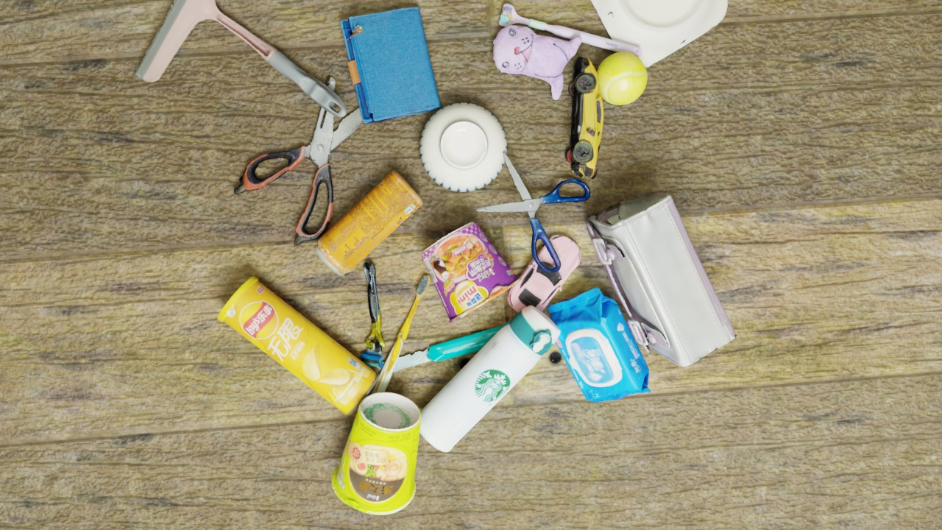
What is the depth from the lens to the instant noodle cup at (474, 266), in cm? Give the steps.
Edge pixels: (439, 296), (503, 257)
Physical size across the line of sight ≈ 9.6 cm
Size in the image = √((503 − 439)² + (296 − 257)²) = 75 px
Focal length ≈ 680 px
Depth = focal length × physical size / size in the image = 680 × 9.6 / 75 = 87.0 cm
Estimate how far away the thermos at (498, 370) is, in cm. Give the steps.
Edge pixels: (547, 316), (426, 441)
Physical size across the line of sight ≈ 22.7 cm
Size in the image = √((547 − 426)² + (441 − 316)²) = 174 px
Depth = focal length × physical size / size in the image = 680 × 22.7 / 174 = 88.7 cm
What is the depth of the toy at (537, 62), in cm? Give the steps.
Edge pixels: (494, 40), (564, 68)
Physical size across the line of sight ≈ 9.8 cm
Size in the image = √((564 − 494)² + (68 − 40)²) = 75 px
Depth = focal length × physical size / size in the image = 680 × 9.8 / 75 = 88.9 cm
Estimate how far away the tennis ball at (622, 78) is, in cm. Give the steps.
Edge pixels: (622, 52), (622, 105)
Physical size across the line of sight ≈ 6.9 cm
Size in the image = 105 − 52 = 53 px
Depth = focal length × physical size / size in the image = 680 × 6.9 / 53 = 88.5 cm
